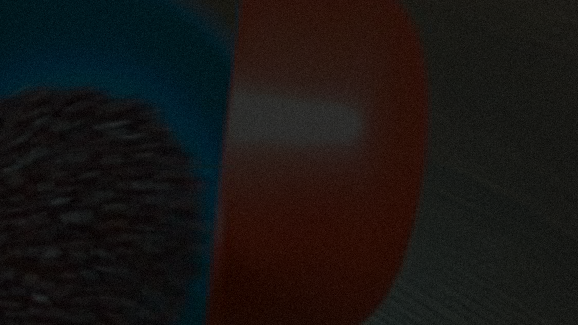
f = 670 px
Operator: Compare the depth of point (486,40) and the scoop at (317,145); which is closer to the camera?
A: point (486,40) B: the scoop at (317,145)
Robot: B
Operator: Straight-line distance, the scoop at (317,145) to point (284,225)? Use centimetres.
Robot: 1.3 centimetres
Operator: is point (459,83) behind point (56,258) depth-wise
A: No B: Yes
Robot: B
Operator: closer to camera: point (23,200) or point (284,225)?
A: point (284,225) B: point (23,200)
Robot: A
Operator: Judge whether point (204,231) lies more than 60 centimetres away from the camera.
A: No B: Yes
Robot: A
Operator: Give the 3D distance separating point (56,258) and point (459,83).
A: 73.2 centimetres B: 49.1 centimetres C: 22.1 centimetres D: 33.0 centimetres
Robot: C
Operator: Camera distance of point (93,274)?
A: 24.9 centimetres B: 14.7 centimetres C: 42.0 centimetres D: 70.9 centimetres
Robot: A
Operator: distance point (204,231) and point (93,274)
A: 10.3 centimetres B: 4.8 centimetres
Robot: B
